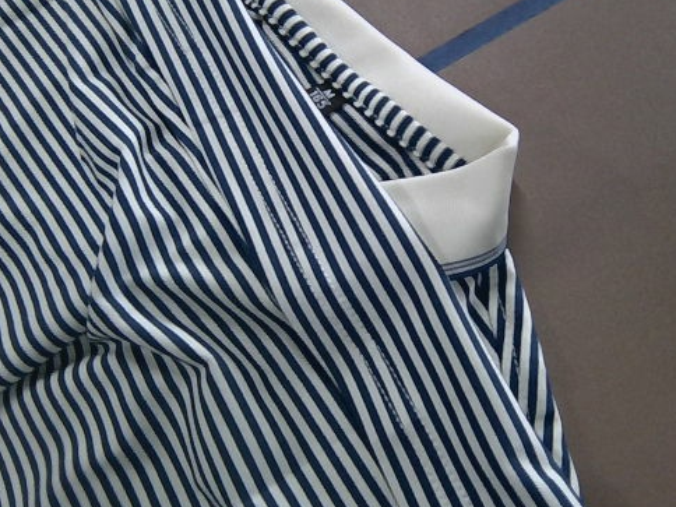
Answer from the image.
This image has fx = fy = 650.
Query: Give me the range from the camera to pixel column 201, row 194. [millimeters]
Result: About 243 millimeters from the camera.
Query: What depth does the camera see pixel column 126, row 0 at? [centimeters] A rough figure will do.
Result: Roughly 28 centimeters.
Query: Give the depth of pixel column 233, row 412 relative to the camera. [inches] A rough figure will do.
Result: It's roughly 8 inches from the lens.
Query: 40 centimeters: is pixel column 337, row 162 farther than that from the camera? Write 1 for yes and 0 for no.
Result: 0
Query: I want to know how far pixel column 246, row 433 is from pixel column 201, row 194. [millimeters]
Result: 89 millimeters
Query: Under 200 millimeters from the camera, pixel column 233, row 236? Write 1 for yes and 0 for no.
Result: 0
